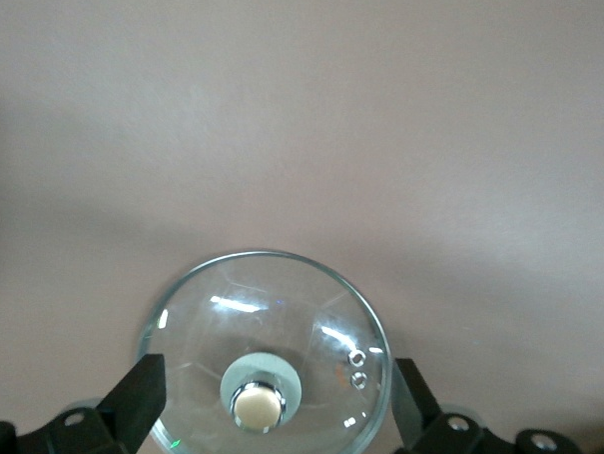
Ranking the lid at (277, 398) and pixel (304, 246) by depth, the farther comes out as pixel (304, 246).
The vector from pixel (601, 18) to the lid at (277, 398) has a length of 421mm.
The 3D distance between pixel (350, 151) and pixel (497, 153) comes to 132mm.
